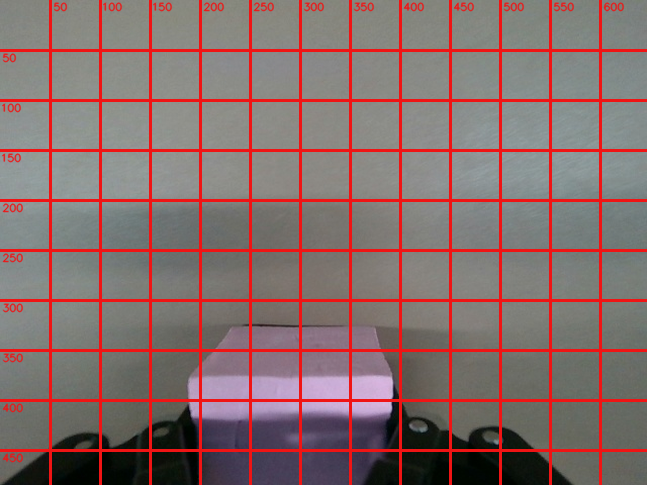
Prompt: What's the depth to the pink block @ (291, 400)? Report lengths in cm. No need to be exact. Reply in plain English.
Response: The depth is 11 centimeters.

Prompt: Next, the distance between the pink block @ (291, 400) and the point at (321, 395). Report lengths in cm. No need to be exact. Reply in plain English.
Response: roughly 1 centimeter

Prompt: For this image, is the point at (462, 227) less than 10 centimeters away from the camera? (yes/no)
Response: No

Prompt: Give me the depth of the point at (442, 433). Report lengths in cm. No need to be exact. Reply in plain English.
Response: I'd estimate 11 centimeters.

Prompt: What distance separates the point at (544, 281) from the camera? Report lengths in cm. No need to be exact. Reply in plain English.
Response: Roughly 16 centimeters from the viewpoint.

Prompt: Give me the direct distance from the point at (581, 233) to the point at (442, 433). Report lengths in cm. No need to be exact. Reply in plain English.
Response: I'd say 10 centimeters.

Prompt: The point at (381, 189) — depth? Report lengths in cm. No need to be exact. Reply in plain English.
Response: Somewhere near 16 centimeters.

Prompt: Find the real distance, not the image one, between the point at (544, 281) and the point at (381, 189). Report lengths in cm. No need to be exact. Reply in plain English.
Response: Somewhere around 8 centimeters.

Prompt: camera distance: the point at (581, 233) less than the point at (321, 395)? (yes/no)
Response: No

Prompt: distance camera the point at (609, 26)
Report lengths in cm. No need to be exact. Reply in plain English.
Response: 15 centimeters.

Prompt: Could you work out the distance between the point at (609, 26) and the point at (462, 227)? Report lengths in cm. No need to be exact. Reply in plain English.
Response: Around 9 centimeters, point to point.

